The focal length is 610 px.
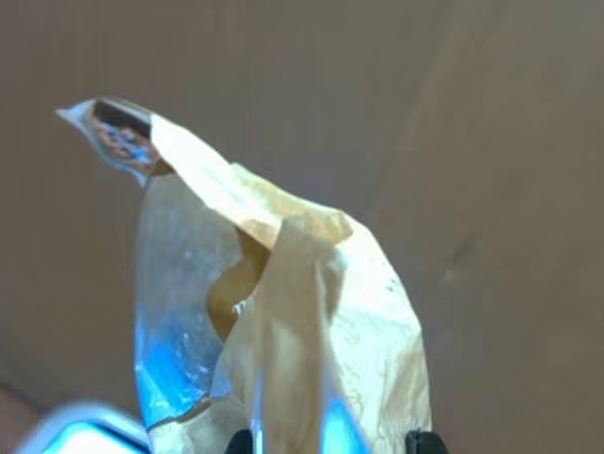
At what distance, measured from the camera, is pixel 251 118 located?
0.270m

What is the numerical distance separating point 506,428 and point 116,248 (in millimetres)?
223

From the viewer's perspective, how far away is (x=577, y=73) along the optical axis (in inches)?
8.06

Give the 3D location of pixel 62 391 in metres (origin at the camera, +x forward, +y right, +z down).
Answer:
(0.407, -0.156, 0.108)

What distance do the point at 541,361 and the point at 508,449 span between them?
52 mm

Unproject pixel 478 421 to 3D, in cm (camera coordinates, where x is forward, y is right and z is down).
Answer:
(27.5, 8.3, 9.2)

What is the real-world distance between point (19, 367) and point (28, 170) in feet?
0.484

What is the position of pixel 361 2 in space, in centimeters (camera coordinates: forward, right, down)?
(23.0, 2.3, -8.5)

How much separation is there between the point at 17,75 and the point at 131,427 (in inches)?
7.40

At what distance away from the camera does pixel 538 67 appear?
21.0cm

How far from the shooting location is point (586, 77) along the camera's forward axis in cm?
20.4

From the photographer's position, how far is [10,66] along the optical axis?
1.068 feet

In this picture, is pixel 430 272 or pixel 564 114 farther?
pixel 430 272

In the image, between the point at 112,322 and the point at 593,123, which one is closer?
the point at 593,123

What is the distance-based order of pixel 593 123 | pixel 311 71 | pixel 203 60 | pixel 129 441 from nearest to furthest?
pixel 593 123
pixel 311 71
pixel 203 60
pixel 129 441

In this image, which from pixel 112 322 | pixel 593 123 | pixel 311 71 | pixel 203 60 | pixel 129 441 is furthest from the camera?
pixel 112 322

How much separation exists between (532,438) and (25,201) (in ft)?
0.983

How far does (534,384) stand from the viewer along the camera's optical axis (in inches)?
10.07

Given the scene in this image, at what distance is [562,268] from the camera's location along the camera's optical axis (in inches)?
9.15

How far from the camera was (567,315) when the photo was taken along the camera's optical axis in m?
0.238

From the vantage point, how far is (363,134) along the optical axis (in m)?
0.249

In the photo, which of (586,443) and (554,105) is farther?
(586,443)

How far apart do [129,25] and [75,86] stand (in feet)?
0.163
